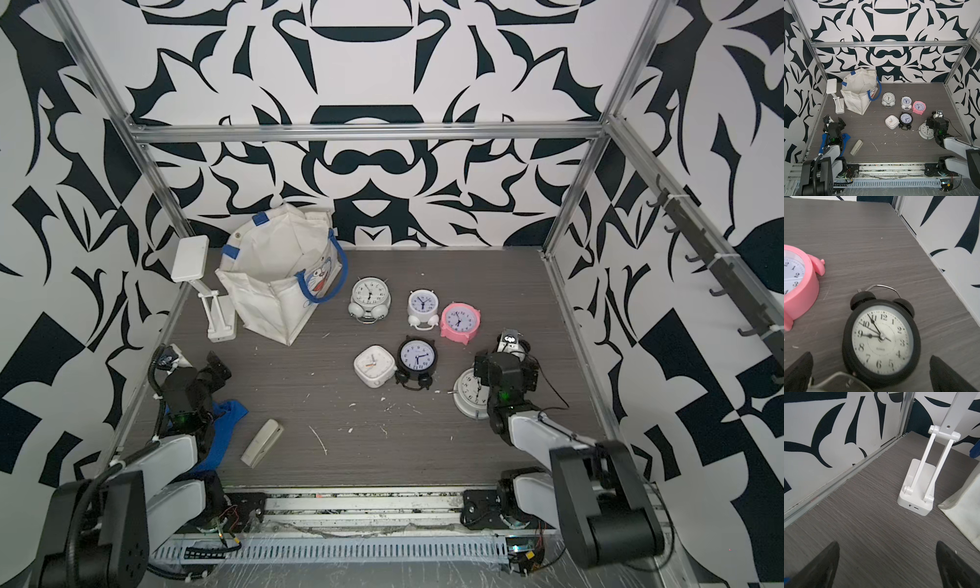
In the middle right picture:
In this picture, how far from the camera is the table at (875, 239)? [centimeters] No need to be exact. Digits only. 30
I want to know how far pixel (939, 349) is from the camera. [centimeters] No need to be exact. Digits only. 19
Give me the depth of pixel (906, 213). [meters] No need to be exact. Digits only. 0.46
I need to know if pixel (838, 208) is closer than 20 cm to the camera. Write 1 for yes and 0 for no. 0
